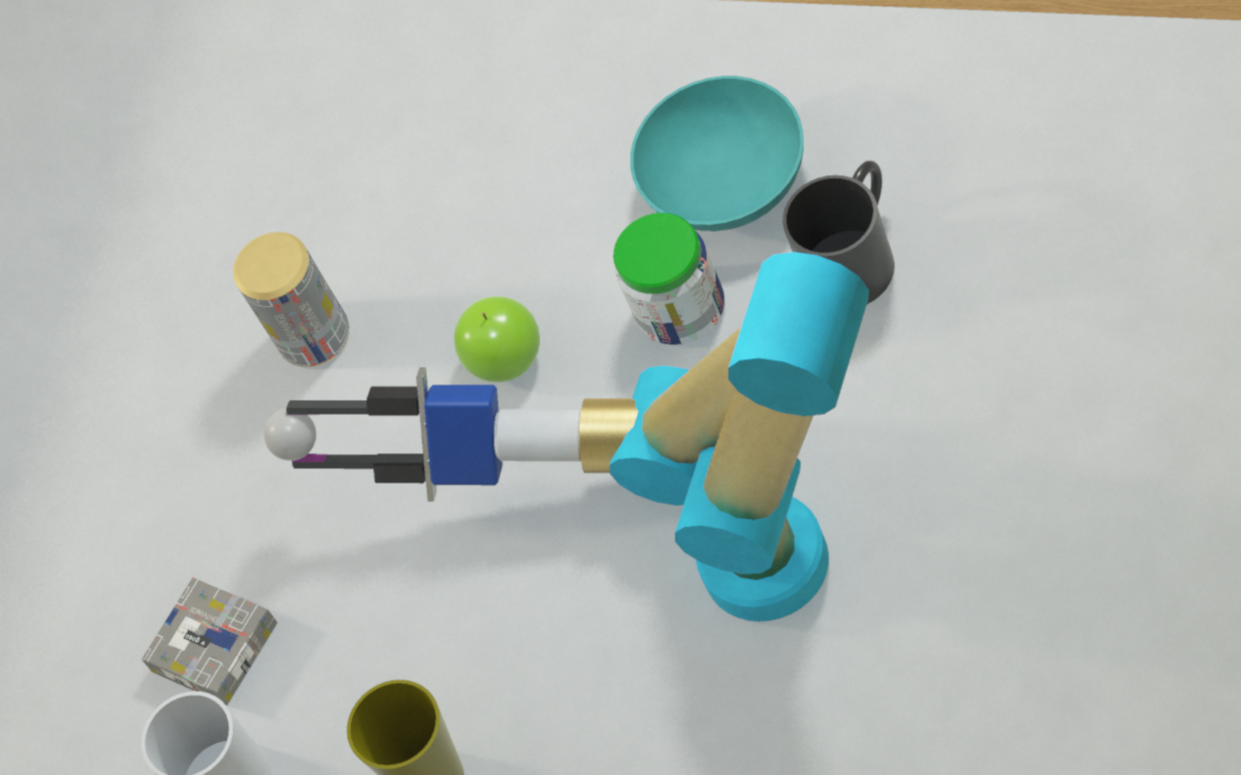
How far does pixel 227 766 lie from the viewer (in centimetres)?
263.5

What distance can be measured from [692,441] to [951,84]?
48.4 centimetres

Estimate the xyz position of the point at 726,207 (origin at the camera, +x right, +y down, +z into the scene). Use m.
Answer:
(0.090, -0.153, 2.876)

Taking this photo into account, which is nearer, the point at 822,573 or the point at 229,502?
the point at 822,573

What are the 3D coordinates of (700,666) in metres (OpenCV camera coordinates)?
(0.063, 0.220, 2.669)

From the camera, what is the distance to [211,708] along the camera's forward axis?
267.7 centimetres

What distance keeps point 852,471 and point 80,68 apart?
878mm

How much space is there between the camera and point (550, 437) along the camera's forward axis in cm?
270.5

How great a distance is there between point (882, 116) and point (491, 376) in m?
0.407

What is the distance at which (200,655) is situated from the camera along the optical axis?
9.033 feet

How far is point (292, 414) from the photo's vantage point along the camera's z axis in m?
2.734

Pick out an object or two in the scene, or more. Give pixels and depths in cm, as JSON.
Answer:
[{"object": "ball", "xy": [289, 435], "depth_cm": 272.9}, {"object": "jar", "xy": [668, 278], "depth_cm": 274.2}]

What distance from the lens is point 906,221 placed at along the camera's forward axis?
9.286 ft

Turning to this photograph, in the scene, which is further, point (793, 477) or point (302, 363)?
point (302, 363)

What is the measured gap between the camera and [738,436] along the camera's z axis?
244.6 centimetres

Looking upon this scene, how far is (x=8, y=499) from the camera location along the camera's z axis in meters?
2.908

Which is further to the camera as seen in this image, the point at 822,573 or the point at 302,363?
the point at 302,363

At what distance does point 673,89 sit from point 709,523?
53.9 cm
